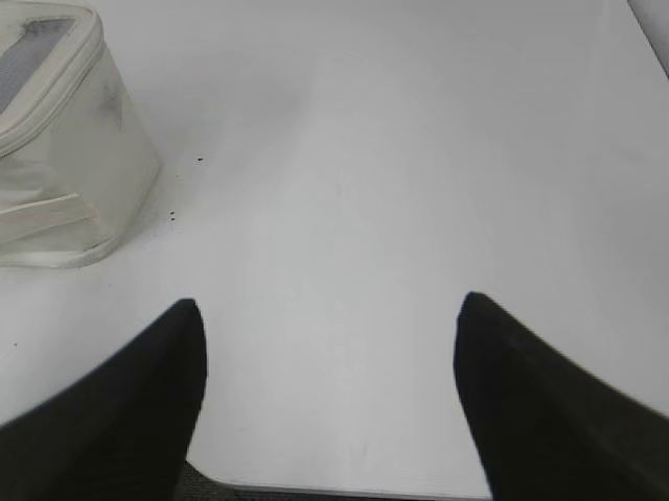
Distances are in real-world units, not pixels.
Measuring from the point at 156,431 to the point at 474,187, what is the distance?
0.390 metres

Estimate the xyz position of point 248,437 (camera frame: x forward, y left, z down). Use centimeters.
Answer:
(33.1, 5.7, 13.3)

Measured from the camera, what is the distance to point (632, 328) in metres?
0.363

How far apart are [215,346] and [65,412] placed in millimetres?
302

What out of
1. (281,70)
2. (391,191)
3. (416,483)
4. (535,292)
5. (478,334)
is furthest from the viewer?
(281,70)

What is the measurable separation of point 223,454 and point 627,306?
0.298 m

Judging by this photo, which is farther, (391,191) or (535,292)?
(391,191)

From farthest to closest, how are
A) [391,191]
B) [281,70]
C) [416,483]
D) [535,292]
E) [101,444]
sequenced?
[281,70] > [391,191] > [535,292] > [416,483] > [101,444]

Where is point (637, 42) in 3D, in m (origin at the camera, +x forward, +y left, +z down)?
(0.551, -0.320, -0.202)

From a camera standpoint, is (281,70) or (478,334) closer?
(478,334)

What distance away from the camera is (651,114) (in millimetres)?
487

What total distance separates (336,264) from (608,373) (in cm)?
20.3

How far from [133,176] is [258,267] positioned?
128 millimetres

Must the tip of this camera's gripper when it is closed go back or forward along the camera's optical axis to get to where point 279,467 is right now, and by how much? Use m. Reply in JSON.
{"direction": "forward", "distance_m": 0.199}

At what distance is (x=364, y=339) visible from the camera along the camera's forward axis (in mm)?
366

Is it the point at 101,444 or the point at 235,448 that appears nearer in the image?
the point at 101,444

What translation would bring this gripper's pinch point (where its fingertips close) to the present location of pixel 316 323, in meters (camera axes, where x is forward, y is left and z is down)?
(0.254, 0.014, 0.042)

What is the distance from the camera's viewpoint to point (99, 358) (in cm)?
36.6

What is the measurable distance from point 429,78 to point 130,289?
35.1cm

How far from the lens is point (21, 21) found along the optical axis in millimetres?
355

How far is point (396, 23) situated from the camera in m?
0.588

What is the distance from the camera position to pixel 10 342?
376 mm

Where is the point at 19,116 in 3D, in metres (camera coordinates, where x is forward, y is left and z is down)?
(0.301, 0.185, -0.067)

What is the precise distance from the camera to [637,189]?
43.5 centimetres

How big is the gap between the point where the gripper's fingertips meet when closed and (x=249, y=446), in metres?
0.241

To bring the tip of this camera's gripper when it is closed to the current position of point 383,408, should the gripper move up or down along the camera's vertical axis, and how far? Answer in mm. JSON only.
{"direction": "down", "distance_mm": 91}

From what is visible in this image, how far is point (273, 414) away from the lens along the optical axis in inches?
13.32
